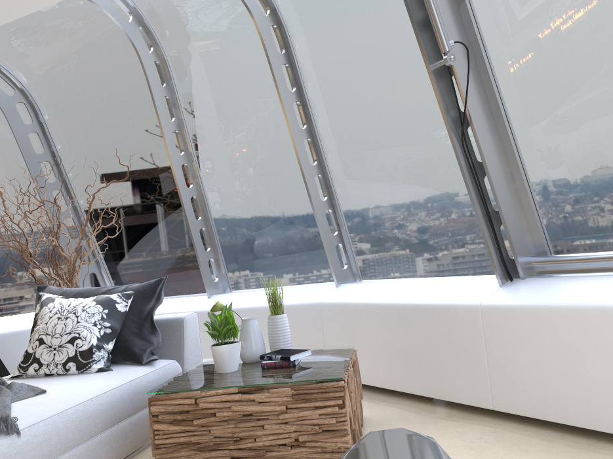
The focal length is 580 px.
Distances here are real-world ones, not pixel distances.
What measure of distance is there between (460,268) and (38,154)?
4126 mm

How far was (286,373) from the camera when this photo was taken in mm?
2911

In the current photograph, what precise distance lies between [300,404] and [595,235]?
1.79m

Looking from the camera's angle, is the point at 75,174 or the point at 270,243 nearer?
the point at 270,243

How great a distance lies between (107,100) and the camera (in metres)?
5.30

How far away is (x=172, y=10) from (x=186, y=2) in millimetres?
155

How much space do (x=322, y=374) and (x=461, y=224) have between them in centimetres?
155

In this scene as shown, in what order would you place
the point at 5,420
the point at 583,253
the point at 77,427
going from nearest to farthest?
the point at 5,420 → the point at 77,427 → the point at 583,253

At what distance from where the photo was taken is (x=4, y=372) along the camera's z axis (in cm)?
435

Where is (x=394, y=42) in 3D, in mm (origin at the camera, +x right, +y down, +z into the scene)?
(559, -1190, 3699)

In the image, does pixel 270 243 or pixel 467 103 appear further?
pixel 270 243

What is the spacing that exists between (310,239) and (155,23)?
7.23 ft

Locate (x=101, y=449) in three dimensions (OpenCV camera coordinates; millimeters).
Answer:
(-1021, 1095, 2887)

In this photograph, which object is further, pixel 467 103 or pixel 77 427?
pixel 467 103

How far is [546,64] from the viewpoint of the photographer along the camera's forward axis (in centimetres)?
298

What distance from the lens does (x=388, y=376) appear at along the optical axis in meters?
3.87

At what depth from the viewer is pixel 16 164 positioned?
5467 millimetres

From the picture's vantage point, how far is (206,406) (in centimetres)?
274

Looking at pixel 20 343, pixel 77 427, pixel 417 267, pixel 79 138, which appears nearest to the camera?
pixel 77 427

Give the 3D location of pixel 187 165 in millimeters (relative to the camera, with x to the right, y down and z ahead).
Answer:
(-1054, -562, 5112)

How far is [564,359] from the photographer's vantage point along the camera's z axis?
9.19ft

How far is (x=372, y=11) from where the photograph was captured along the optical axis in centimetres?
374

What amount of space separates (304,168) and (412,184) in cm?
90
